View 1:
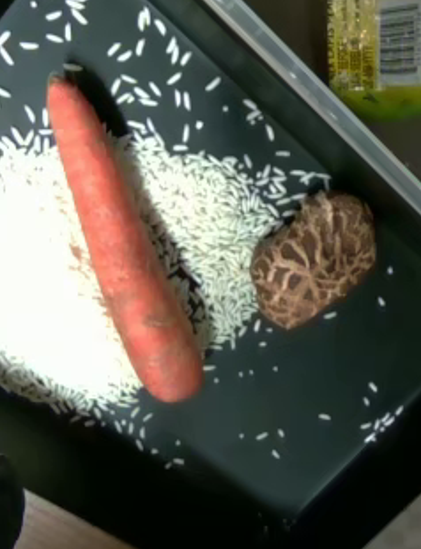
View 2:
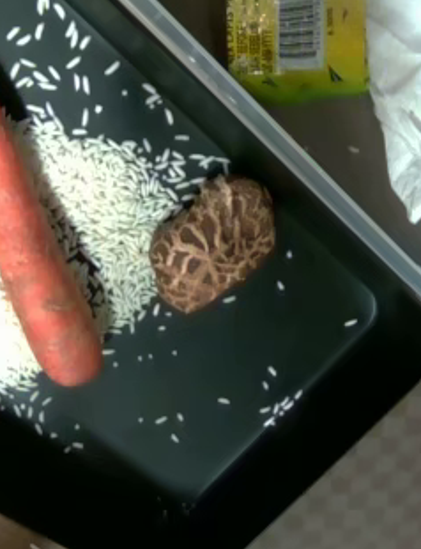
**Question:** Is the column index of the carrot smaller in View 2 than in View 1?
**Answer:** yes

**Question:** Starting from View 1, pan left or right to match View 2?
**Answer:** right

